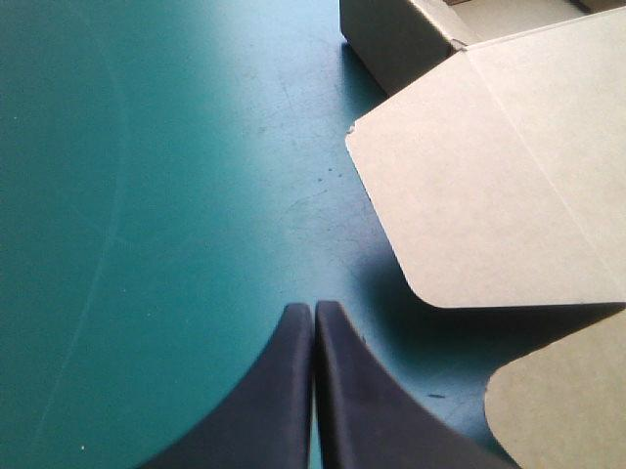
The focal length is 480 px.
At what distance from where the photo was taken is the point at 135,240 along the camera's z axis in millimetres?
360

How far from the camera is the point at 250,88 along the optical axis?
1.512 feet

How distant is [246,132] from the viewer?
16.73 inches

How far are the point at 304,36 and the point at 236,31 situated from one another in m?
0.074

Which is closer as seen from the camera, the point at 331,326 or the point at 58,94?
the point at 331,326

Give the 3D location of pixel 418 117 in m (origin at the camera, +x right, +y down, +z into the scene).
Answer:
(0.064, -0.055, 0.285)

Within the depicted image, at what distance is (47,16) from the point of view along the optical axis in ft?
1.820

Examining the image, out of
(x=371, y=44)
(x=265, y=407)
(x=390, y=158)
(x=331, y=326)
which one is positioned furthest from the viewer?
(x=371, y=44)

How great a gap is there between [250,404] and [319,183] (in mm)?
315

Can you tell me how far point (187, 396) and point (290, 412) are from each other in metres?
0.244

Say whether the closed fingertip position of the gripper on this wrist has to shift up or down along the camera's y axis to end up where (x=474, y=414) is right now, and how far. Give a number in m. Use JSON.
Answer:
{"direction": "down", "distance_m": 0.085}

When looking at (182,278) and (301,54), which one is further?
(301,54)

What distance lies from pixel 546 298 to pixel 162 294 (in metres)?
0.236

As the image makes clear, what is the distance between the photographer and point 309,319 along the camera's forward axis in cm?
10.4

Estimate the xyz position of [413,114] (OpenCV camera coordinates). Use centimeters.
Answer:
(6.2, -5.7, 28.8)

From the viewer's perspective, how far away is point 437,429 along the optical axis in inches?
2.65

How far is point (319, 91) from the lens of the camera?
45.2cm

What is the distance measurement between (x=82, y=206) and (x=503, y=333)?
1.048ft

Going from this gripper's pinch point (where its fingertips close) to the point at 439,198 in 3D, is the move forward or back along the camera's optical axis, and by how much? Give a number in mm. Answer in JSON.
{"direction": "forward", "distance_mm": 138}

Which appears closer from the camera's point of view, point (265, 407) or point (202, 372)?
point (265, 407)

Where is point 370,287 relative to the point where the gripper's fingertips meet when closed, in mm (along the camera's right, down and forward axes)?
(40, 21, 208)

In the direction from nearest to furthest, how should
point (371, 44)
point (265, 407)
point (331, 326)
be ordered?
1. point (265, 407)
2. point (331, 326)
3. point (371, 44)

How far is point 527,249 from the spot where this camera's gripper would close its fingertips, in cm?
15.3

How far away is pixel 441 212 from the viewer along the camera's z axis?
254 mm

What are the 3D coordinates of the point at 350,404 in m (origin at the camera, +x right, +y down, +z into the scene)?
(0.006, 0.030, 0.074)

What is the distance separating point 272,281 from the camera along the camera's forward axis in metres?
0.334

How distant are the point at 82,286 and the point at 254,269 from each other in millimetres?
119
